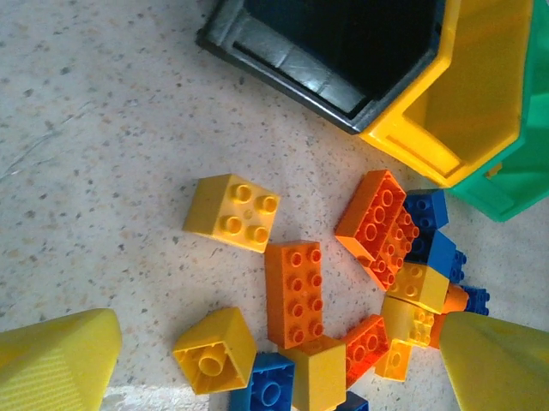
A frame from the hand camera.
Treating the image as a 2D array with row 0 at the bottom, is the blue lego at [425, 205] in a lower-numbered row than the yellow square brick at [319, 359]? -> no
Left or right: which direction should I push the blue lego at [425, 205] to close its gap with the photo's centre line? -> left
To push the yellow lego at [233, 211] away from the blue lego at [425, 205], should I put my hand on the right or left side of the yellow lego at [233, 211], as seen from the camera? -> right
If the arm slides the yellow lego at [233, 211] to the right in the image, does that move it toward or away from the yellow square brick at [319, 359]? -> toward
